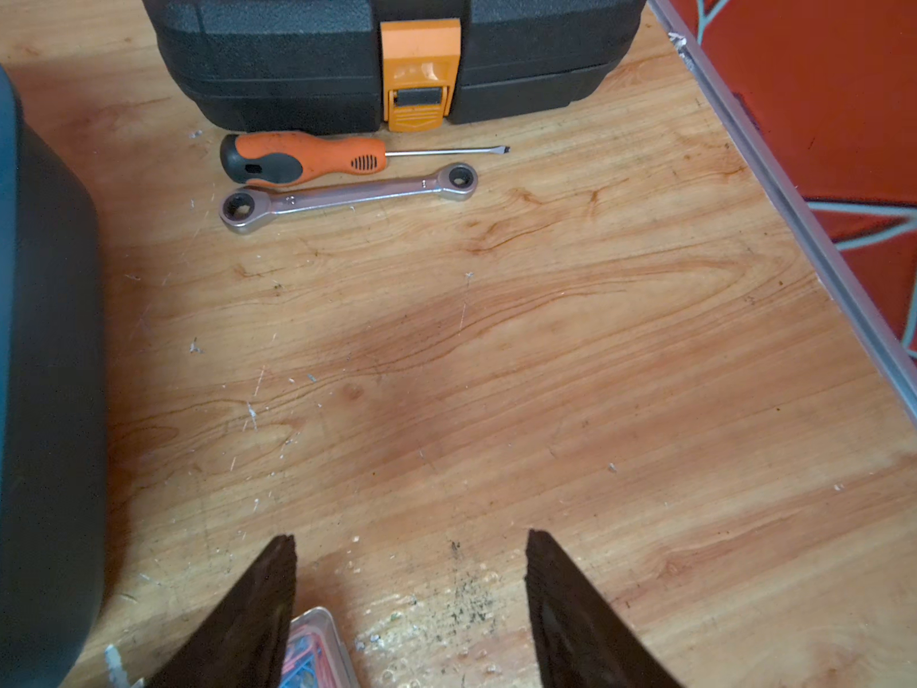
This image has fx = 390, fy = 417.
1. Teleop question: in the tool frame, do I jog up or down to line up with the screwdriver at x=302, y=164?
Shift up.
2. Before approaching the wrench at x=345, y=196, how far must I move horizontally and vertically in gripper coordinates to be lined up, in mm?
It's 39 mm to the left and 58 mm up.
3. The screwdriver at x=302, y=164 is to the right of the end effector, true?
No
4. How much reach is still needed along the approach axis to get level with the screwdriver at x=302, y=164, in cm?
Something like 15.3 cm.
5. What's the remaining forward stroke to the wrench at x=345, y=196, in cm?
About 15.7 cm.
